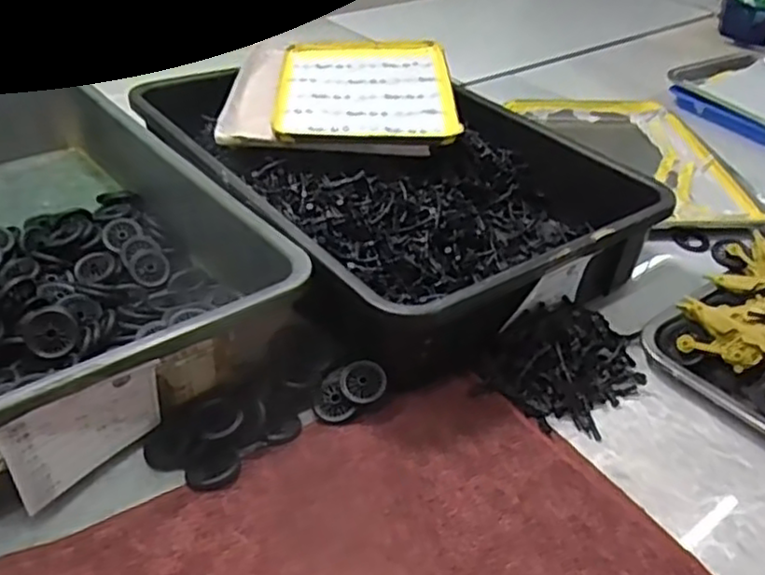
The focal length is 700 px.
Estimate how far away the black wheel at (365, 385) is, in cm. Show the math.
Edge pixels: (338, 382), (387, 382)
Real span: about 3.8 cm
Span in pixels = 387 - 338 = 49 px
Distance = focal length * real span / span in pixels = 700 * 3.8 / 49 = 54.3 cm
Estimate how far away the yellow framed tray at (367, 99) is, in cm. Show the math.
Edge pixels: (272, 119), (464, 126)
Real span: about 22.9 cm
Span in pixels = sqrt((464 - 272)^2 + (126 - 119)^2) = 192 px
Distance = focal length * real span / span in pixels = 700 * 22.9 / 192 = 83.5 cm
